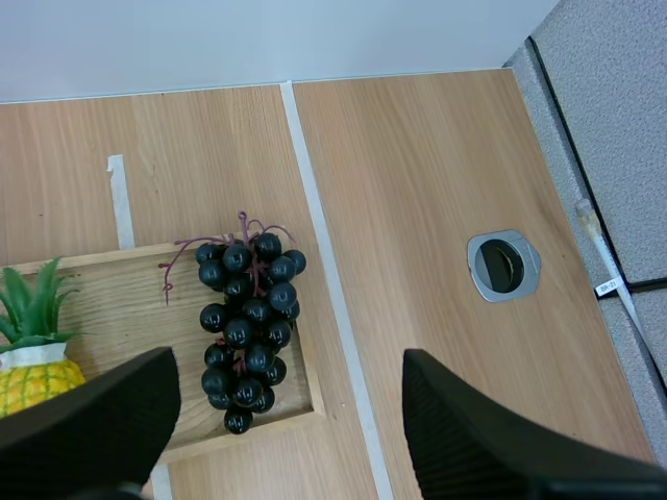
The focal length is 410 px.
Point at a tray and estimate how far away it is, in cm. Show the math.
Position in the image: (119, 307)
Edge pixels: (171, 244), (205, 451)
Span in the image = sqrt((205 - 171)**2 + (451 - 244)**2) = 210 px
True span ~ 15.8 cm
Depth = focal length * true span / span in the image = 410 * 15.8 / 210 = 30.8 cm
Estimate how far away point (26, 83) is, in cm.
32.6
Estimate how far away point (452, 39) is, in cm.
39.8
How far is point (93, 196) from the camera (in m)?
0.338
